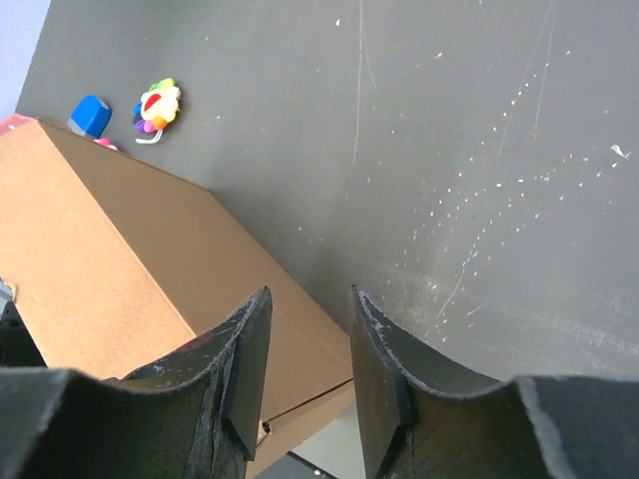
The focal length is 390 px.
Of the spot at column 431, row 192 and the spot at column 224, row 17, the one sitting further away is the spot at column 224, row 17.
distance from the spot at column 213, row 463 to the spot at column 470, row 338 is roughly 11 in
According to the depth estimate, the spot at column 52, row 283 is 8 in from the camera.
